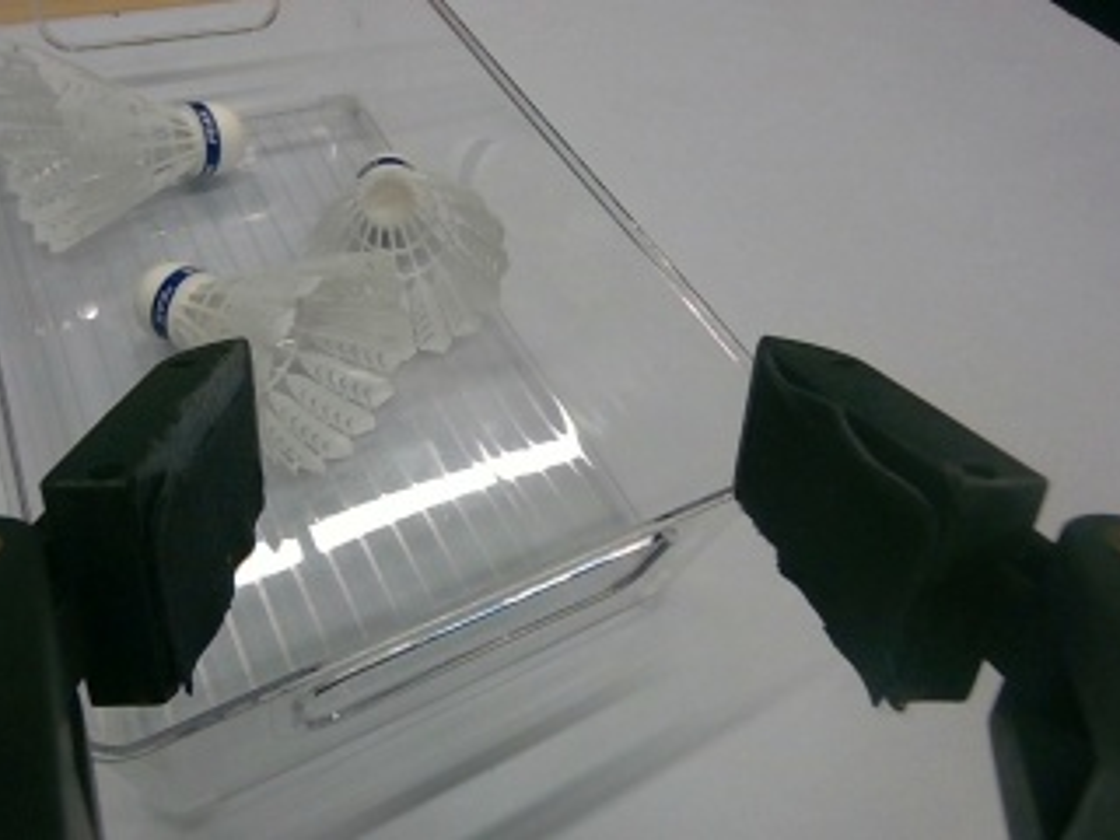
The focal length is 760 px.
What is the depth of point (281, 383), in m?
0.24
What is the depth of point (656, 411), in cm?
26.7
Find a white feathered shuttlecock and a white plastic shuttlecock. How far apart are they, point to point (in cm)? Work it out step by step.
White feathered shuttlecock: pixel (330, 379), depth ≈ 24.4 cm
White plastic shuttlecock: pixel (418, 218), depth ≈ 25.2 cm
Difference in the image plane ≈ 6.0 cm
Depth difference = 25.2 − 24.4 = 0.8 cm
Distance = √(difference in the image plane² + depth difference²) = √(6.0² + 0.8²) = 6.1 cm
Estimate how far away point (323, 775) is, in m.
0.19
